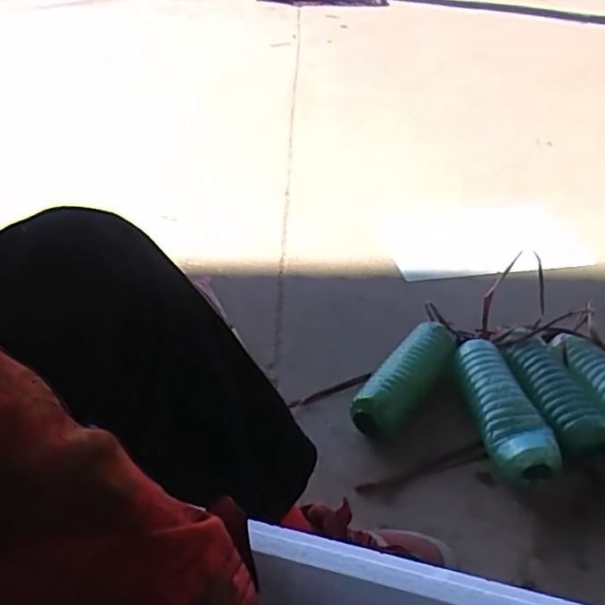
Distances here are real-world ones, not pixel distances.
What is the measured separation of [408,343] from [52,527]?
0.680 m

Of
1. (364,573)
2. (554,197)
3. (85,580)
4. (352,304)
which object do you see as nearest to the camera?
(85,580)

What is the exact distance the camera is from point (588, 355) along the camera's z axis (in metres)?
0.827

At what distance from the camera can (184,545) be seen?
0.833 feet

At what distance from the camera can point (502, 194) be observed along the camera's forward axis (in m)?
1.511

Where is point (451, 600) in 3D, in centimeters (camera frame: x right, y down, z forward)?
(7.4, 14.9, 29.2)

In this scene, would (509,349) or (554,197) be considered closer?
(509,349)

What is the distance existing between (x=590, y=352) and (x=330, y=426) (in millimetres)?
385

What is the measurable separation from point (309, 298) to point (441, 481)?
42.6 centimetres

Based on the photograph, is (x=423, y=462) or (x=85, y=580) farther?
(x=423, y=462)

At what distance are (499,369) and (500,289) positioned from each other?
0.956 ft

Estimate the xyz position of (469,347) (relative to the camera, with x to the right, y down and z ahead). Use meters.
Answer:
(0.242, 0.065, 0.843)

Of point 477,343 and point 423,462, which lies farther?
point 477,343

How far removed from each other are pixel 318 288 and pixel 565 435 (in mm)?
485

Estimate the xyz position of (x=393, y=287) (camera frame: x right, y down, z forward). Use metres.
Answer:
(0.167, -0.027, 1.069)

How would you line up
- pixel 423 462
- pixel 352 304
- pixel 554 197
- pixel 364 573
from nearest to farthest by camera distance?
pixel 364 573, pixel 423 462, pixel 352 304, pixel 554 197

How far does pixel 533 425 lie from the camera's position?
72.5 cm

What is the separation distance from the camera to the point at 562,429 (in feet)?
2.441

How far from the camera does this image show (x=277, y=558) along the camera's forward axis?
0.311m

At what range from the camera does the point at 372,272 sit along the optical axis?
112.7 centimetres

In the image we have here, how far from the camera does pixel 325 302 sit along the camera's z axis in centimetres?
103.6

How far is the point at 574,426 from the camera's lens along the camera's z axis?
0.739m

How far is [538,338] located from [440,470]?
258mm
